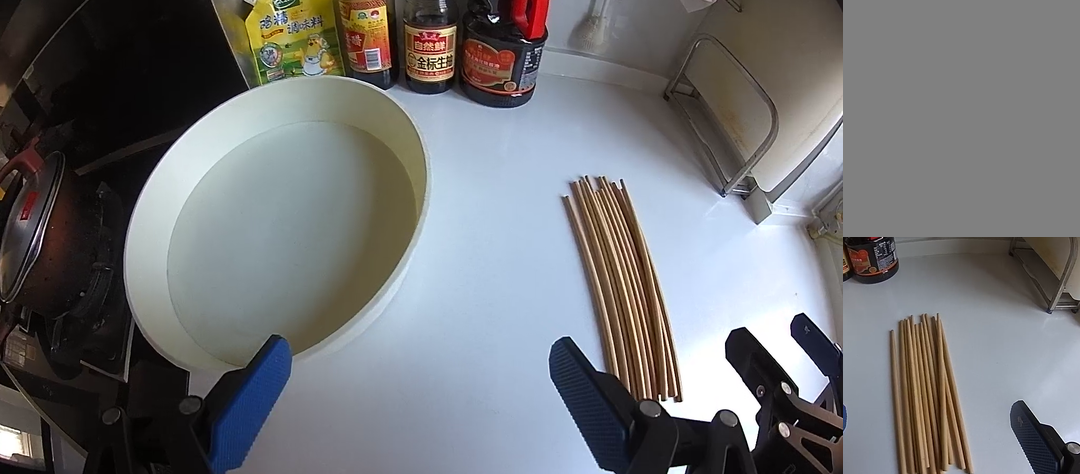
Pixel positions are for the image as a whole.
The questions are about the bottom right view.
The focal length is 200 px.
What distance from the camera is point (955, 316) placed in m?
0.34

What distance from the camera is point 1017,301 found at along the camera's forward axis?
379 mm

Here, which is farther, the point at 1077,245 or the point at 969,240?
the point at 969,240

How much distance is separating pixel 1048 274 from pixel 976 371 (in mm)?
295

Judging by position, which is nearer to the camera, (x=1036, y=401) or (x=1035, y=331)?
(x=1036, y=401)

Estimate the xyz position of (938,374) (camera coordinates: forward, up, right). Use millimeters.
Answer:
(275, -26, -31)

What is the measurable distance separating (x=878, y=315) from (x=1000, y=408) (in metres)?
0.25

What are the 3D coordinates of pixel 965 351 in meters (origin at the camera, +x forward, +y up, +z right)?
(0.308, 0.007, 0.007)

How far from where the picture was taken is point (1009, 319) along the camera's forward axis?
0.35 metres

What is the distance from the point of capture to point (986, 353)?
1.013ft

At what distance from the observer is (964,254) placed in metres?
0.46

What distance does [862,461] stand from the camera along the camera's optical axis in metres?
0.21

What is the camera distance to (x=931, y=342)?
0.30 metres

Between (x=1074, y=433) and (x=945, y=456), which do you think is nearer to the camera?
(x=945, y=456)

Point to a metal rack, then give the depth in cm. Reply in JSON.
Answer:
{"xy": [1046, 257], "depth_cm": 34.3}

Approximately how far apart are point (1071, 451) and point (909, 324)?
29.5cm

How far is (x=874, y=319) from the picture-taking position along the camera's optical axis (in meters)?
0.33

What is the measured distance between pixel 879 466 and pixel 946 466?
3.22 inches
